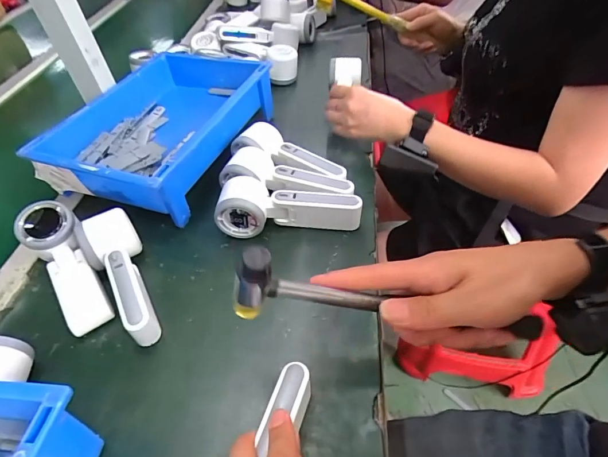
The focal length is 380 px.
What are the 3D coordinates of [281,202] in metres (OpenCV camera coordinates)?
(-0.025, -0.029, 0.435)

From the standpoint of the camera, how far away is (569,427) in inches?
17.39

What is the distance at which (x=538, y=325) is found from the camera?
0.292m

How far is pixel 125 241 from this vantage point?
439 millimetres

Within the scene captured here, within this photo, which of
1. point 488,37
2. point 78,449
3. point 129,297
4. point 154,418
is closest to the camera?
point 78,449

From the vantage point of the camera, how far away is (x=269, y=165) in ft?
1.577

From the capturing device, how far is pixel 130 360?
367 mm

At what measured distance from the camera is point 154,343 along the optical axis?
37.5 cm

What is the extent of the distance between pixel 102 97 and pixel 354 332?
1.665 ft

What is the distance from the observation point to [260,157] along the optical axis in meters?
0.488

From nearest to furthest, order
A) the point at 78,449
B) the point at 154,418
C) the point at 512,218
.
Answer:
the point at 78,449, the point at 154,418, the point at 512,218

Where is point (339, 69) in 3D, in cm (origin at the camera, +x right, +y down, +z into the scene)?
(6.0, -27.1, 65.2)

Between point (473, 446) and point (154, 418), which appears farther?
point (473, 446)

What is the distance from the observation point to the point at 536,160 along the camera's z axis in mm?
458

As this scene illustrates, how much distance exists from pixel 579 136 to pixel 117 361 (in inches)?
21.50

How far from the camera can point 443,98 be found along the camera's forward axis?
1200mm

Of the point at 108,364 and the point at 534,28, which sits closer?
the point at 108,364

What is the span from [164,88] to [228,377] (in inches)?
21.42

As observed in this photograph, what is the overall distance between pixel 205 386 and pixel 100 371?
10.6 cm

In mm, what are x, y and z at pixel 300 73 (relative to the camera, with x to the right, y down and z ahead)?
(-7, -301, 740)

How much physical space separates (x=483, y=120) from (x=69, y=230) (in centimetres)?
57.5

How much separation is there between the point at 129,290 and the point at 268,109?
15.45 inches

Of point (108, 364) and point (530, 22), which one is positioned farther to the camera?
point (530, 22)
